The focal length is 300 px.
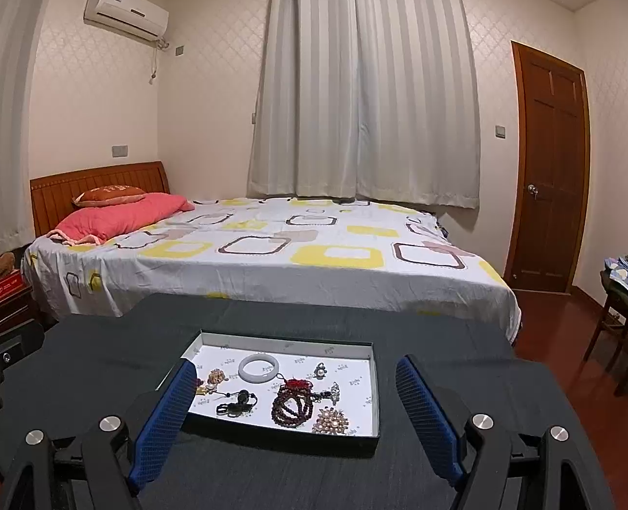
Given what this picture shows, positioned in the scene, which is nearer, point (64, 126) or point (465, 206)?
point (64, 126)

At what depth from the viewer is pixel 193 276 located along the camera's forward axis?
2.723ft

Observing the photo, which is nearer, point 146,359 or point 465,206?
point 146,359

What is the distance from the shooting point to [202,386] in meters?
0.421

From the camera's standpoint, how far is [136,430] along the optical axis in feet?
0.210

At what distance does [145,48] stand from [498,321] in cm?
292.2

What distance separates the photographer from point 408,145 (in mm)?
1863

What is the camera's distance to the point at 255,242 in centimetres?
102.5

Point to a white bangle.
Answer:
(259, 368)

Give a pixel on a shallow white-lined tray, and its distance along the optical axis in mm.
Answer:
(372, 385), 428 mm

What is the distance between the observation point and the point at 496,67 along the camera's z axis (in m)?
1.618

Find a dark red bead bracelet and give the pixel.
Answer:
[290, 407]

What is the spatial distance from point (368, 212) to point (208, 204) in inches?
44.28

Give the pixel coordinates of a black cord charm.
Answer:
(236, 404)

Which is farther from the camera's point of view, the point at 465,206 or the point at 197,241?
the point at 465,206

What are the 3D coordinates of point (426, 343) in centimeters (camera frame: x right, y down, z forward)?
(23.3, 17.8, 56.4)

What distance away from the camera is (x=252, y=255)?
882 mm

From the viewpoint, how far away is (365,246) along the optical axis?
96.3 centimetres

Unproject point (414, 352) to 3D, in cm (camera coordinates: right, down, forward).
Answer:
(19.5, 18.3, 52.9)

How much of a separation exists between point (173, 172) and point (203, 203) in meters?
0.529

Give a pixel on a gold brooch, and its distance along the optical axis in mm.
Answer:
(330, 420), 358 mm

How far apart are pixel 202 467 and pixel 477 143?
2.264 metres
